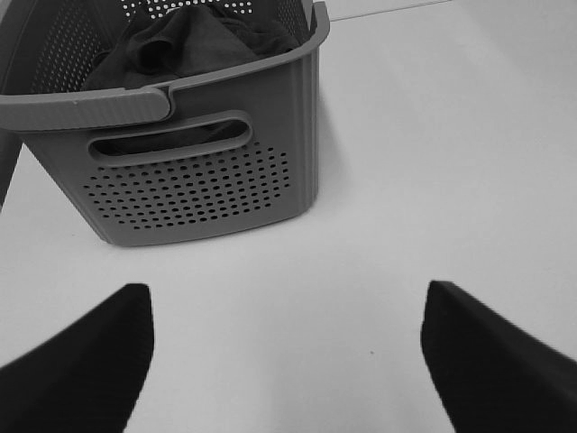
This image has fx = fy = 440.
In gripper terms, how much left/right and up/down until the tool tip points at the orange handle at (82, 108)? left: 5.2 inches; up: 0.9 inches
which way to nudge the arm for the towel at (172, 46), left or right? left
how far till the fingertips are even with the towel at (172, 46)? roughly 14.2 inches
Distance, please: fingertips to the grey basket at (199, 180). roughly 10.5 inches
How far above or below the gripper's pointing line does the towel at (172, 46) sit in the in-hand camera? up: 2.2 inches
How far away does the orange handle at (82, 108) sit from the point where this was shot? roughly 11.6 inches
